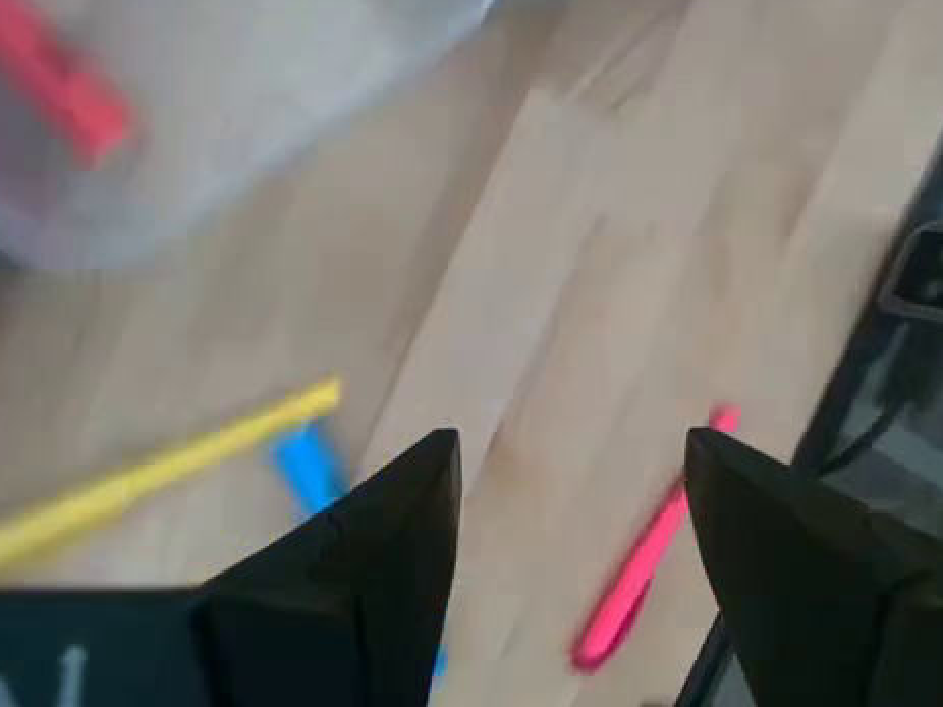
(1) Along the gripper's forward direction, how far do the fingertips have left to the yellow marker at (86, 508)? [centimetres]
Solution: 9.5 centimetres forward.
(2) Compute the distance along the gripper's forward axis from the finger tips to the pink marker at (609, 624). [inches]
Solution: 5.7 inches from the fingertips.
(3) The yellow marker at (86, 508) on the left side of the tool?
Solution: Yes.
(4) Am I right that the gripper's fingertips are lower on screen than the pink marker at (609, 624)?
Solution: No.
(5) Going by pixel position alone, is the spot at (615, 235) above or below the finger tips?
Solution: The spot at (615, 235) appears above the finger tips in the image.
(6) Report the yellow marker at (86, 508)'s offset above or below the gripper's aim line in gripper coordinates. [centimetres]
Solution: It's 7.3 centimetres down.
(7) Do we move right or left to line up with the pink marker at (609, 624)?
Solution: Easy: right.
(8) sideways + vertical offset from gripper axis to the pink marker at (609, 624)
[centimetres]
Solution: Go 3.1 centimetres right and 16.6 centimetres down.
